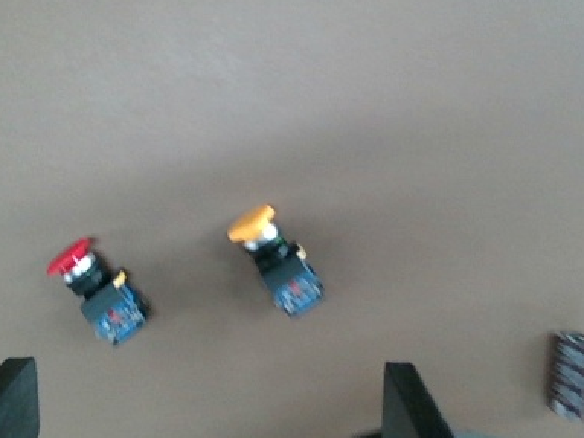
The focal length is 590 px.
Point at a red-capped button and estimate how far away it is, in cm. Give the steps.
Location: (66, 260)
Edges: (51, 273), (90, 239)
Span in pixels = sqrt((90 - 51)^2 + (273 - 239)^2) = 52 px
Actual span ≈ 3.7 cm
Depth = focal length * actual span / span in pixels = 590 * 3.7 / 52 = 42.0 cm
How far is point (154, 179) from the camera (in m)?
0.451
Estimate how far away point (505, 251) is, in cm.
47.0
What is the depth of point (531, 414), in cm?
48.6
